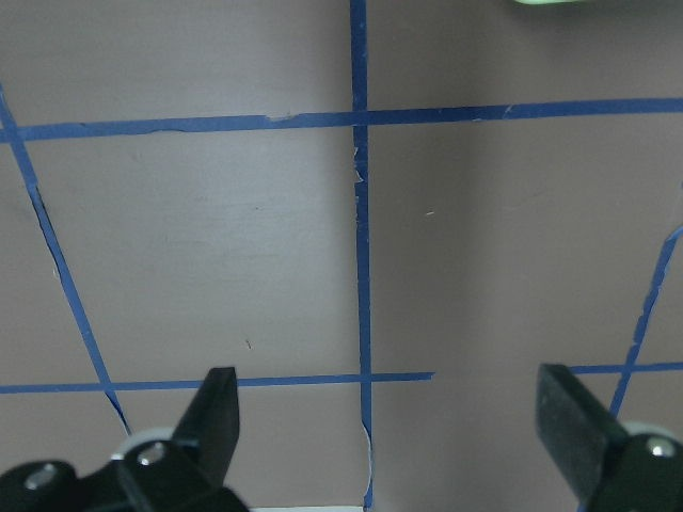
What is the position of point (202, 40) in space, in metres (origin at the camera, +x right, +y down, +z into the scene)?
(-0.092, -0.134, 0.311)

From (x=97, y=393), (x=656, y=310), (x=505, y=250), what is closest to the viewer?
(x=505, y=250)

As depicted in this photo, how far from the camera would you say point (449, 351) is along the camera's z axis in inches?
17.22

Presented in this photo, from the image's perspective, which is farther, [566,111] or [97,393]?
[97,393]

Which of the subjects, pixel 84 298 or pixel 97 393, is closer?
pixel 84 298

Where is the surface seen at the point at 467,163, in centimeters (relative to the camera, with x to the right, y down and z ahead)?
(8.3, -6.4, 35.3)

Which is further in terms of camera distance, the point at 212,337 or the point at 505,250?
the point at 212,337

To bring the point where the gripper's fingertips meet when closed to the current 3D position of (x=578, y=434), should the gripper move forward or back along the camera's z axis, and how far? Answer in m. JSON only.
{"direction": "back", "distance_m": 0.042}

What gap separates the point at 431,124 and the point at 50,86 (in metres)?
0.252

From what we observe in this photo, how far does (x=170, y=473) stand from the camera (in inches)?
3.63

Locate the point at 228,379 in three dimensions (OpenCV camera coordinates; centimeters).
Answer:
(-3.2, 3.3, 13.4)

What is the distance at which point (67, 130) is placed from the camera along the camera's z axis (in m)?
0.338

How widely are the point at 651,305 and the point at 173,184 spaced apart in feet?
1.290

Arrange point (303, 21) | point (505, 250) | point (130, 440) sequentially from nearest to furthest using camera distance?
point (303, 21) < point (505, 250) < point (130, 440)

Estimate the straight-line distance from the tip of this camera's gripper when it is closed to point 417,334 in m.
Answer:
0.274

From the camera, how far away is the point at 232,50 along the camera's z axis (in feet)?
1.032

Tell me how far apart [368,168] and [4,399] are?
0.402 metres

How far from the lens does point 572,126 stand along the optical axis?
34.1 cm

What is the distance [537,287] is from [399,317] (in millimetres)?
114

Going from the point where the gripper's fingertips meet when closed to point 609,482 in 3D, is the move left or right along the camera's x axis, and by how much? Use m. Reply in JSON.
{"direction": "right", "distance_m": 0.032}

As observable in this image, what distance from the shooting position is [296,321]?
1.371ft

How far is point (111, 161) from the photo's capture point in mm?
349

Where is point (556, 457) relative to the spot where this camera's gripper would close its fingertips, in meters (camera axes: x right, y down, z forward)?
(0.043, 0.014, -0.029)

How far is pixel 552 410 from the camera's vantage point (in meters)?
0.132

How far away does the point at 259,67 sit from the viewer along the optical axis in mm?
320

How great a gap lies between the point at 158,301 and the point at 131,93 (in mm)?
165

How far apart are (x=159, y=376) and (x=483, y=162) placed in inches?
13.00
